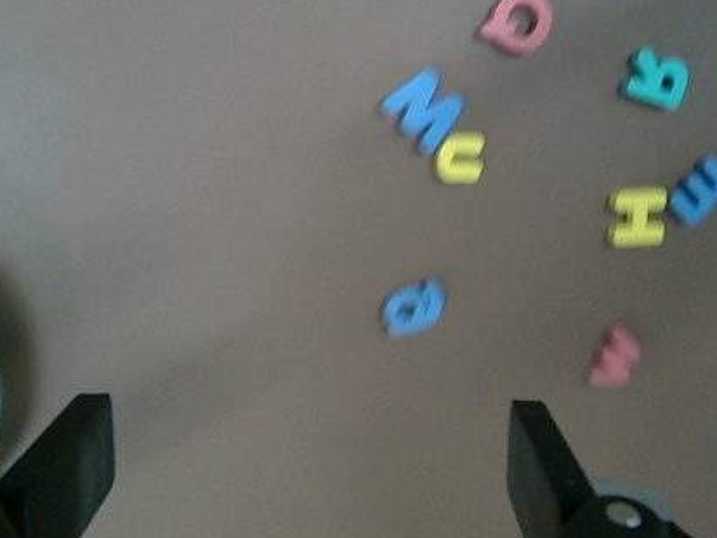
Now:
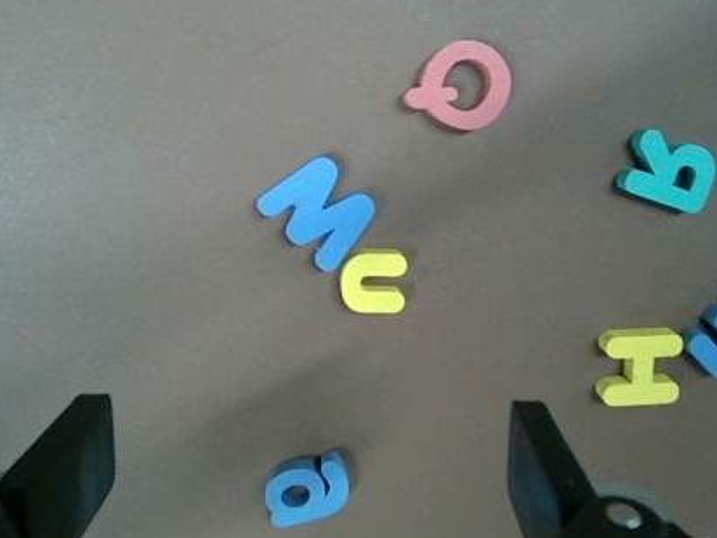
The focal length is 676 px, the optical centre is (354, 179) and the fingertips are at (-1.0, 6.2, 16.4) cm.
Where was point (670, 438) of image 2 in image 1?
[658, 270]
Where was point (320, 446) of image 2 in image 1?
[422, 277]
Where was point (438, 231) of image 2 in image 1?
[502, 123]
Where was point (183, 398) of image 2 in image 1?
[327, 242]
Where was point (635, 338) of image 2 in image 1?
[635, 195]
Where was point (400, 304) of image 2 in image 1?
[476, 175]
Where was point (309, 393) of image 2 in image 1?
[416, 236]
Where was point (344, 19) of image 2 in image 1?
out of view
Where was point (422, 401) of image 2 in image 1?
[491, 244]
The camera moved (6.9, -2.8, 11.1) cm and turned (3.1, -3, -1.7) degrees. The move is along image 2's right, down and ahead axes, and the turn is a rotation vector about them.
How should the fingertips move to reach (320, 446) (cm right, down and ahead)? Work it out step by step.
Same point in image 1: (422, 277)
Lens distortion: small
Corrected for the turn = (422, 277) rotated by (-3.1, 3, 1.7) degrees = (455, 318)
Disparity in x = 455 − 320 = 135 px
Pixels from centre = 455 − 354 = 101 px
Depth = (focal length × move right − pixels from centre × move ahead) / disparity = (676 × 6.9 − 101 × 11.1) / 135 = (4664.4 − 1121.1) / 135 = 3543.3 / 135 = 26.2 cm
Right of the camera ≈ -1.3 cm
Down from the camera ≈ 10.5 cm
Offset = (right, down, depth) − fingertips = (-1.3, 10.5, 26.2) − (-1.0, 6.2, 16.4) = (-0.3, 4.3, 9.8) cm
Between the fingers? no
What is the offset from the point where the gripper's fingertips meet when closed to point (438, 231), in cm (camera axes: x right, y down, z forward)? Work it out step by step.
Same point in image 1: (502, 123)
Lens distortion: small
Corrected for the turn = (502, 123) rotated by (-3.1, 3, 1.7) degrees = (540, 164)
Disparity in x = 540 − 438 = 102 px
Pixels from centre = 540 − 354 = 186 px
Depth = (focal length × move right − pixels from centre × move ahead) / disparity = (676 × 6.9 − 186 × 11.1) / 102 = (4664.4 − 2064.6) / 102 = 2599.8 / 102 = 25.5 cm
Right of the camera = (x − centre x) × depth / focal length = (438 − 354) × 25.5 / 676 = 3.2 cm
Down from the camera = (y − centre y) × depth / focal length = (231 − 179) × 25.5 / 676 = 2.0 cm
Offset = (right, down, depth) − fingertips = (3.2, 2.0, 25.5) − (-1.0, 6.2, 16.4) = (4.2, -4.2, 9.1) cm
Between the fingers? no
